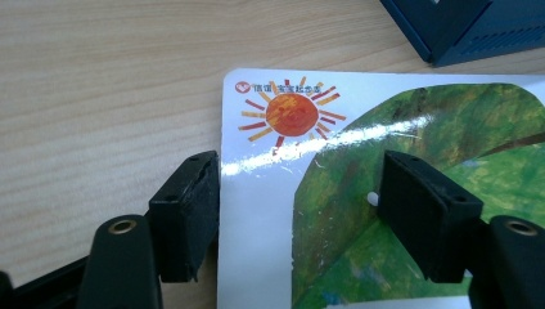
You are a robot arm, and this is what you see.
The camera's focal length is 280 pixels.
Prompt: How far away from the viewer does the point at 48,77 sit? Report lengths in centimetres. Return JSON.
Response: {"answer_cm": 13.1}

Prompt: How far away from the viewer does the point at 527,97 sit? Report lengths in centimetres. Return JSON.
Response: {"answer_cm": 13.8}

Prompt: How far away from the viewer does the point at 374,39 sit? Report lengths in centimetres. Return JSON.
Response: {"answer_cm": 16.8}

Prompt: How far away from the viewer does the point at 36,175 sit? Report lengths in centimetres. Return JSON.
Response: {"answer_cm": 11.0}

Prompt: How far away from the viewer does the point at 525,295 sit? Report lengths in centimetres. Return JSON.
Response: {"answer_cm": 4.4}

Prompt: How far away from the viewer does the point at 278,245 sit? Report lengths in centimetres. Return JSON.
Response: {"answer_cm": 8.8}

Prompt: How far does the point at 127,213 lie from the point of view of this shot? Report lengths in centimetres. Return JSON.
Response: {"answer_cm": 10.7}

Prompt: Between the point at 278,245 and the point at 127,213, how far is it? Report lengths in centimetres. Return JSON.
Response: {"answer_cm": 6.1}

